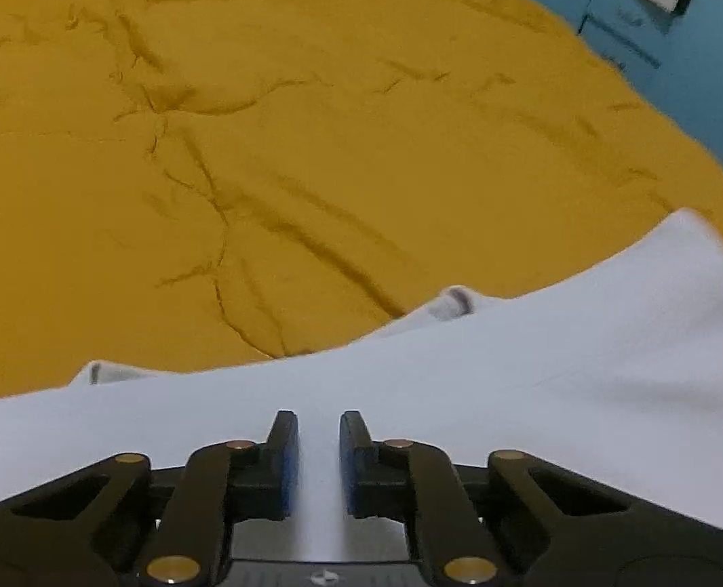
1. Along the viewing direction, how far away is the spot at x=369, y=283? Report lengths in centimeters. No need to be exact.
24 centimeters.
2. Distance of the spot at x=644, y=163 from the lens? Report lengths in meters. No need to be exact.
0.42 meters.
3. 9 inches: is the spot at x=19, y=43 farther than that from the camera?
Yes.
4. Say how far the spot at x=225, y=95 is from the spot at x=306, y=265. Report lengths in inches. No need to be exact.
6 inches.
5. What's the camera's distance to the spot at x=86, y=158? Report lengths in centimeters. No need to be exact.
26 centimeters.
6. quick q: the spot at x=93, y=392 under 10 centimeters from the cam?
No.
